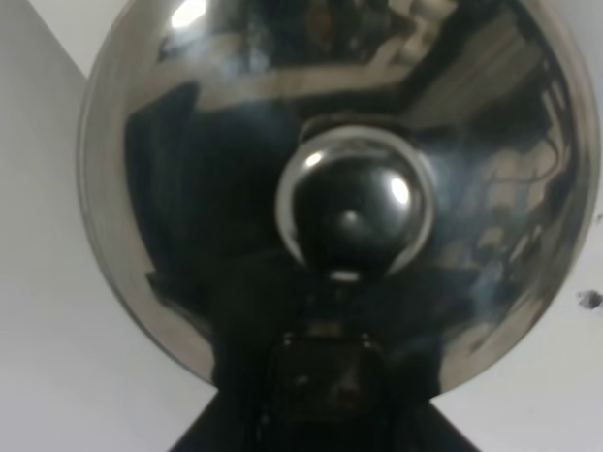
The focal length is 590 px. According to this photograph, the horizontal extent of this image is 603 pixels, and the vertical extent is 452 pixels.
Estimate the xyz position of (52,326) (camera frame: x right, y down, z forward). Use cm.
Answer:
(-15.6, 6.3, 37.2)

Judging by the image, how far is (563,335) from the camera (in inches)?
10.59

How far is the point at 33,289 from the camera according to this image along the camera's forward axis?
0.371 m

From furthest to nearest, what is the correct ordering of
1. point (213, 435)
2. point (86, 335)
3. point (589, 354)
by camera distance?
point (86, 335)
point (589, 354)
point (213, 435)

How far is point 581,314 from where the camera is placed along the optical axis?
256mm

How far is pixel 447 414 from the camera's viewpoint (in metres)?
0.363

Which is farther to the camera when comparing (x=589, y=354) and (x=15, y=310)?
(x=15, y=310)

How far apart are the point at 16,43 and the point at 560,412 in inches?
14.37

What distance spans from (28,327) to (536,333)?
29.6 cm

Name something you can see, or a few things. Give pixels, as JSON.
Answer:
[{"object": "teapot", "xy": [337, 186]}]

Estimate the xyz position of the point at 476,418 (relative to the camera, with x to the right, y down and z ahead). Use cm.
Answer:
(10.3, 11.4, 35.0)

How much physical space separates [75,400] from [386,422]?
328mm

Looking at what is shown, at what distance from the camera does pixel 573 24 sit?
18.2 centimetres

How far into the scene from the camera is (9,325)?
1.211 feet

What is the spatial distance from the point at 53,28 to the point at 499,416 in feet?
1.068

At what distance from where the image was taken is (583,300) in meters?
0.250

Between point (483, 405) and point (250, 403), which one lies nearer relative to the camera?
point (250, 403)

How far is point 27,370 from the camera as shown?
0.371 metres
